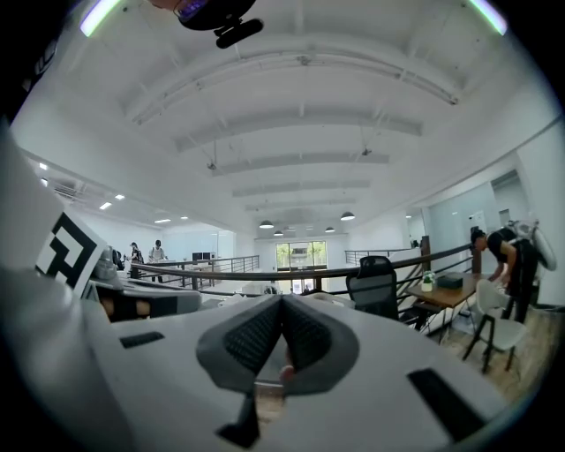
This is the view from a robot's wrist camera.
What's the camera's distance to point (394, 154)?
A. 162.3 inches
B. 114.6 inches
B.
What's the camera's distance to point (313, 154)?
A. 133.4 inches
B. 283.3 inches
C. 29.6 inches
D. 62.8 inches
A.
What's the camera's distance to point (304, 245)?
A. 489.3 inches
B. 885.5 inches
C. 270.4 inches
C.
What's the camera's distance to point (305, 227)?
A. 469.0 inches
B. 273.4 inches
B.
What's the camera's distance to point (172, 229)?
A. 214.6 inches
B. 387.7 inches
A.
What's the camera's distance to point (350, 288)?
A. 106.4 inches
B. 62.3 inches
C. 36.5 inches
C.
